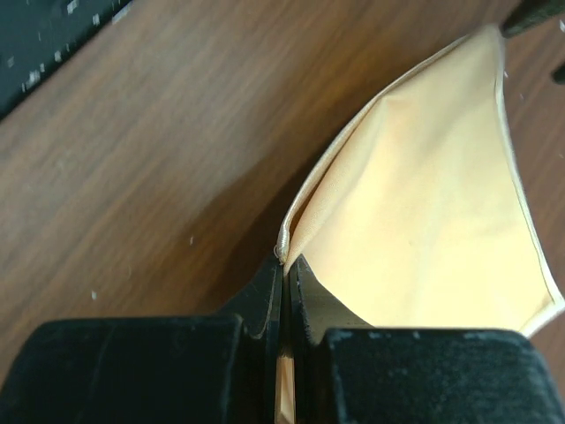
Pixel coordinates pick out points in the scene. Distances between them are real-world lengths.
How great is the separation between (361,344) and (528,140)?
33.0cm

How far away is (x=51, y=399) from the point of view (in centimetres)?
2.9

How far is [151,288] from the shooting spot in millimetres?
165

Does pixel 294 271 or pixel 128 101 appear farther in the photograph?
pixel 128 101

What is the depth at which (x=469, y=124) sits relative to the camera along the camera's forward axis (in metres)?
0.24

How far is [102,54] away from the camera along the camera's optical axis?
14.9 centimetres

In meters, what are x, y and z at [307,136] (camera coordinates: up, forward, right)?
(0.046, 0.196, 0.010)

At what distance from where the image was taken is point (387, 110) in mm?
212

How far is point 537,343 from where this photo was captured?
31.9 centimetres

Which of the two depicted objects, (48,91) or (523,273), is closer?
(48,91)

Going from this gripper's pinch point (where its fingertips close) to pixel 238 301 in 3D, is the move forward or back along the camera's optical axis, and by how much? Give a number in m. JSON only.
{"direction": "back", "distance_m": 0.059}

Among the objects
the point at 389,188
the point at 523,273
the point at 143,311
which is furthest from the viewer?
the point at 523,273

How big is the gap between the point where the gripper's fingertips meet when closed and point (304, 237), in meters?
0.01

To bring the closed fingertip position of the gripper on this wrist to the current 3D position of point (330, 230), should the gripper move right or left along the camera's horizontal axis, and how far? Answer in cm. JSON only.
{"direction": "right", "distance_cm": 2.5}

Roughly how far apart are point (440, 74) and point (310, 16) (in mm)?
98

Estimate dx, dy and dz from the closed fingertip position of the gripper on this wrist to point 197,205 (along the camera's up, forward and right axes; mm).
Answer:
(24, 22, -44)

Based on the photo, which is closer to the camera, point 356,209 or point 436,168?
point 356,209

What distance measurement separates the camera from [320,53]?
0.20 metres

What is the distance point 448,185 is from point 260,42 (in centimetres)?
15.6

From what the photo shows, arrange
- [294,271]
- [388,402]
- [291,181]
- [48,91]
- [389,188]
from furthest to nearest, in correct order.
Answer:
[389,188], [291,181], [48,91], [294,271], [388,402]

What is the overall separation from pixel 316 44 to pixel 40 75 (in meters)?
0.13

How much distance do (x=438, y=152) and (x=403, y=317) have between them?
4.53 inches

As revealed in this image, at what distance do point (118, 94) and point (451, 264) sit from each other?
23.6cm

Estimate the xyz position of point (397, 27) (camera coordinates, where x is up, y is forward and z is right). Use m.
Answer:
(0.120, 0.218, 0.069)

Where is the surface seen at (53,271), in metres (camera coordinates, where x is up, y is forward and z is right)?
(-0.023, 0.147, -0.101)

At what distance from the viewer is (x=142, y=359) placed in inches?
1.24

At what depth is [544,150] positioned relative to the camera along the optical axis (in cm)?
30.0
